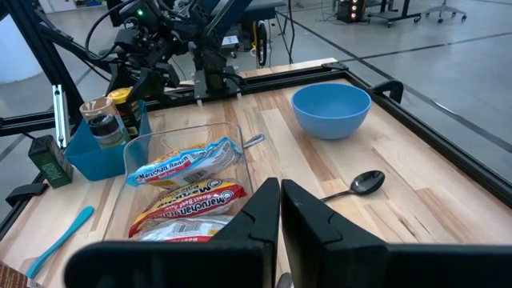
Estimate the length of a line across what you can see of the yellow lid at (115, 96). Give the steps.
Real size ≈ 3.8 cm
Edge pixels: (107, 97), (127, 95)
Size in pixels = √((127 − 107)² + (97 − 95)²) = 20 px
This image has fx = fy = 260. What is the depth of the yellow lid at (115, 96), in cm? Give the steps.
Depth = focal length × real size ÷ size in pixels = 260 × 3.8 ÷ 20 = 49.4 cm
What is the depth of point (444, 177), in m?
0.410
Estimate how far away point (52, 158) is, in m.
0.444
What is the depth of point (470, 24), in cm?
399.7
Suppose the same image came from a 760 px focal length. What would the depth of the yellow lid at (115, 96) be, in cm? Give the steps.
Depth = focal length × real size ÷ size in pixels = 760 × 3.8 ÷ 20 = 144.4 cm
